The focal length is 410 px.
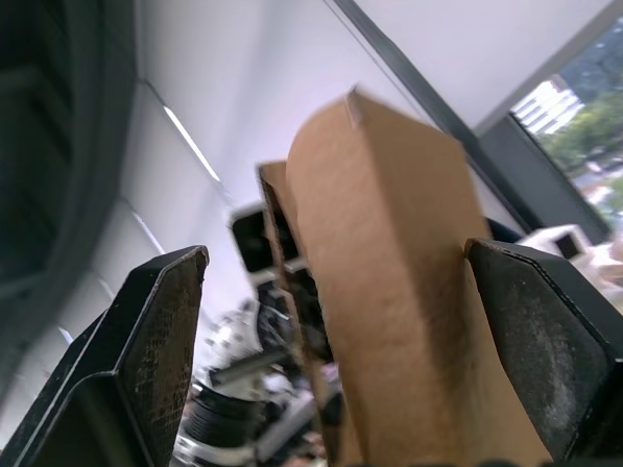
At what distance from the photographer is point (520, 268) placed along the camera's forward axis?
0.078 metres

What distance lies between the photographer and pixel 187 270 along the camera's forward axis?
0.291ft

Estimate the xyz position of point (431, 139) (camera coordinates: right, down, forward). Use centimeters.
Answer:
(3.4, -2.6, 11.6)

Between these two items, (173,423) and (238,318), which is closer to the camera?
(173,423)

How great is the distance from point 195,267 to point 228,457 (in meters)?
0.263

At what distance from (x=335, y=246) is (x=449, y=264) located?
2.7 centimetres

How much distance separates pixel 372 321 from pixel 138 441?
0.049 meters

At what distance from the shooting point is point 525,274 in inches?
3.00

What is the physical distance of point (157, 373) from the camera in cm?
6.9

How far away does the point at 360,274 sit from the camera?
0.091 meters

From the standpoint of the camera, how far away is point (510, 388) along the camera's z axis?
9.6 centimetres

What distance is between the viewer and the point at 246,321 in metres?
0.299

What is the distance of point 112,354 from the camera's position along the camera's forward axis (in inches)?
2.35

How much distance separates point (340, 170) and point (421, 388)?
49 mm

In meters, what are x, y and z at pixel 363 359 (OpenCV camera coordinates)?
(0.011, 0.027, 0.088)

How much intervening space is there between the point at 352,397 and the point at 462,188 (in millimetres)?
69

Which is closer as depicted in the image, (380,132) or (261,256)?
(380,132)

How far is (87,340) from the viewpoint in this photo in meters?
0.064

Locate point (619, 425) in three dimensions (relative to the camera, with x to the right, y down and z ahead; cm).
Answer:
(4.6, 2.9, 6.1)

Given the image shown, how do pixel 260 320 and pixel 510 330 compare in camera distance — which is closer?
pixel 510 330

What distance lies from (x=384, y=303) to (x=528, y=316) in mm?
27
